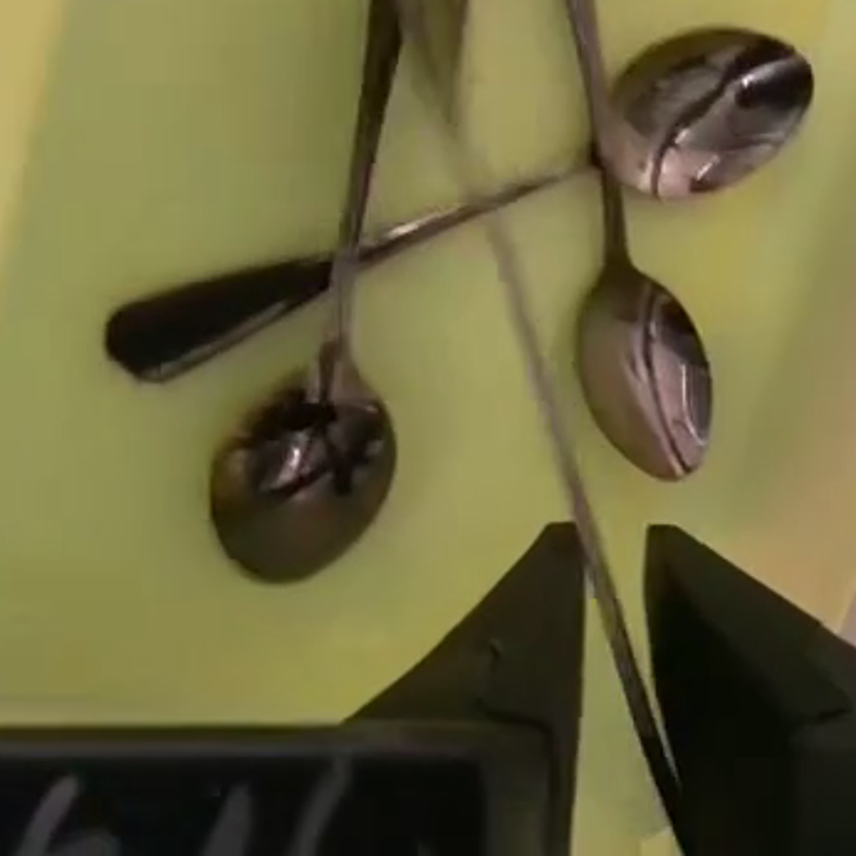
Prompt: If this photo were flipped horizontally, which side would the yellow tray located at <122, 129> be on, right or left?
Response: right

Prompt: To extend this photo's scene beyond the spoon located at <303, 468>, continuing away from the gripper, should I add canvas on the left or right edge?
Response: left

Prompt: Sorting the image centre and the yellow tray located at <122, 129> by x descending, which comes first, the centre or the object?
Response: the centre

